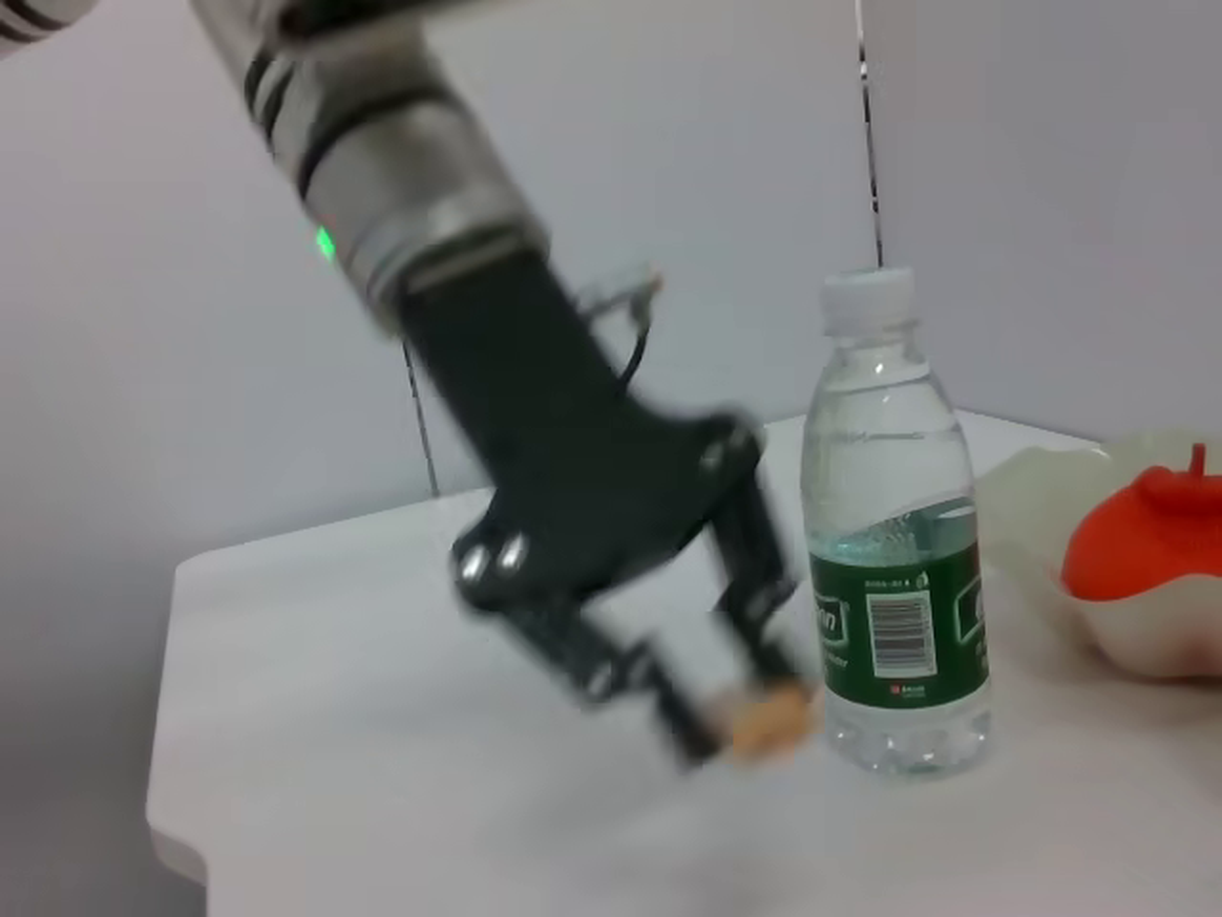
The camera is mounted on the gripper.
[request] To pick up the upright bottle, how wide is it across, in centimetres?
[reply] around 5.8cm
[request] Report the longest visible dimension of the upright bottle. [centimetres]
[reply] around 17.7cm
[request] how far away is the upright bottle from the camera in this shot
[centimetres]
[reply] around 39.3cm
